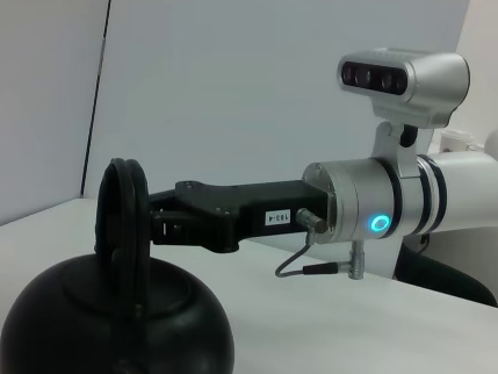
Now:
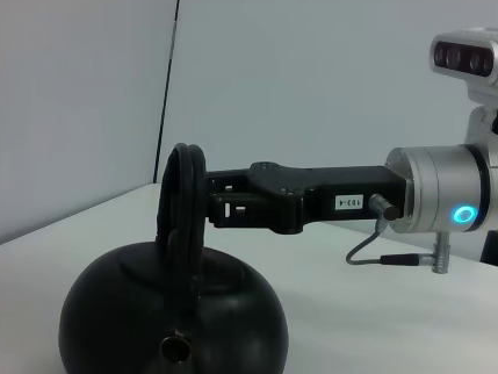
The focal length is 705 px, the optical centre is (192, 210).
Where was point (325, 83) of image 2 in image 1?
[250, 99]
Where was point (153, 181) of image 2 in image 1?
[82, 194]
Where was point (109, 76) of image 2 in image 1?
[37, 88]
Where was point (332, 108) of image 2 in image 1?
[257, 124]
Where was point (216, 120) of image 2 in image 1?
[145, 134]
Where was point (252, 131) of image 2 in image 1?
[180, 146]
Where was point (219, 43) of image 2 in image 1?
[148, 59]
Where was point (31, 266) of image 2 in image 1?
out of view
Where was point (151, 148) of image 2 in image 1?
[80, 161]
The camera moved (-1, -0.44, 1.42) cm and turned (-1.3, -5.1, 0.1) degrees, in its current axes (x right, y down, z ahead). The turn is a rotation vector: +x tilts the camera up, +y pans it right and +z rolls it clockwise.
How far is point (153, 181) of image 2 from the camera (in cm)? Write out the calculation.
Same point in image 1: (82, 194)
Lens distortion: small
With the camera's turn undone = (82, 194) rotated by (1.3, 5.1, -0.1) degrees = (145, 178)
Shift in x = 145 - 153 = -8 px, too small to triangulate
Depth by eye ≈ 93.4 cm
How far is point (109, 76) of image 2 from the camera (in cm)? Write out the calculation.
Same point in image 1: (37, 88)
Lens distortion: small
With the camera's turn undone = (37, 88) rotated by (1.3, 5.1, -0.1) degrees = (101, 74)
Shift in x = 101 - 109 = -8 px, too small to triangulate
Depth by eye ≈ 75.8 cm
